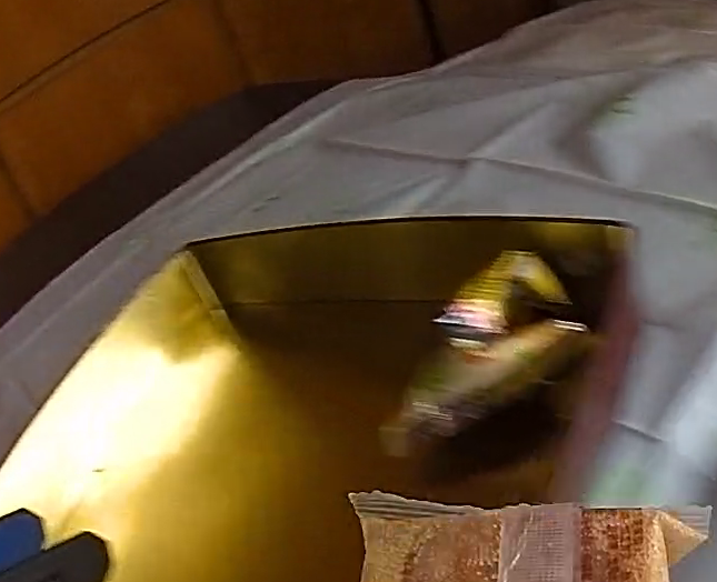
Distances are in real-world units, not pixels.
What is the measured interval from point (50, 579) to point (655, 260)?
31.3cm

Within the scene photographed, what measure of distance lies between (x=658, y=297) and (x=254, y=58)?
35.99 inches

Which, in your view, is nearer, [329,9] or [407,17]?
[329,9]

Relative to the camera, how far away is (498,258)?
333 mm

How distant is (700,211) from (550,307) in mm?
151

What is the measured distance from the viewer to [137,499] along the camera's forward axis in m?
0.331

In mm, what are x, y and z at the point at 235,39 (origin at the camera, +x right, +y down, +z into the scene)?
(-211, -412, 1046)

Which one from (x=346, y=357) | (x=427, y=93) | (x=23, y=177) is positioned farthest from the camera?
(x=23, y=177)

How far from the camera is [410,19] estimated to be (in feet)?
4.065

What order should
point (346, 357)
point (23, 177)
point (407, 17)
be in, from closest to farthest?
point (346, 357)
point (23, 177)
point (407, 17)

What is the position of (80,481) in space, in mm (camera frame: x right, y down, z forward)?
(-161, 95, 356)

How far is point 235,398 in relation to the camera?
0.364 m

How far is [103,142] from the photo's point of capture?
3.143 feet

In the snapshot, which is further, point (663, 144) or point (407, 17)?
point (407, 17)

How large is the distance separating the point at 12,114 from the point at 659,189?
0.835 m

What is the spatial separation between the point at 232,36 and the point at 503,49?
477 mm

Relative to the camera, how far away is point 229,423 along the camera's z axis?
1.147 ft

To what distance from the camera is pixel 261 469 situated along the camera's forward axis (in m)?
0.313

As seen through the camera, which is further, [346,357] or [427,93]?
[427,93]

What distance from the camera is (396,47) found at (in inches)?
48.85

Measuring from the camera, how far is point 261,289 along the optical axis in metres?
0.423

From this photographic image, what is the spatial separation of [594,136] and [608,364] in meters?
0.279

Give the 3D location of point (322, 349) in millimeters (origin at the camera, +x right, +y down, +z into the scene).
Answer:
(-19, 31, 370)
